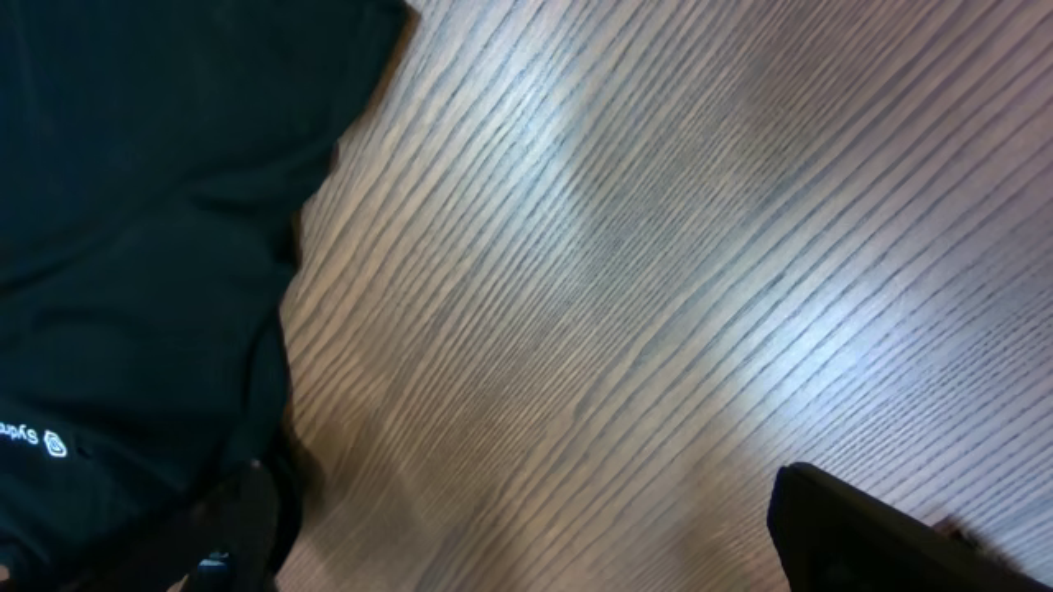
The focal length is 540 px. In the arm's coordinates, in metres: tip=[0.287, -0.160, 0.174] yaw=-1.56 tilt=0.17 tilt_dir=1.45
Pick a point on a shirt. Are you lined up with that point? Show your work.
Shirt: pixel (148, 214)
Going straight down, the gripper lands at: (587, 219)
Error right in the picture ≈ -0.249 m
Error up in the picture ≈ -0.009 m
Picture right, in the arm's axes = (cos(yaw), sin(yaw)) = (cos(-1.56), sin(-1.56)) = (0.011, -1.000)
Picture up, in the arm's axes = (-sin(yaw), cos(yaw)) = (1.000, 0.011)
Move = error right × picture right + error up × picture up = -0.249 × (0.011, -1.000) + (-0.009) × (1.000, 0.011) = (-0.012, 0.249) m
Target = tip + move = (0.287, -0.160) + (-0.012, 0.249) = (0.275, 0.089) m
Length of the move = √((-0.012)² + 0.249²) = 0.249 m
Lined up (within 0.02 m)? 0.249 ≥ 0.02, so no
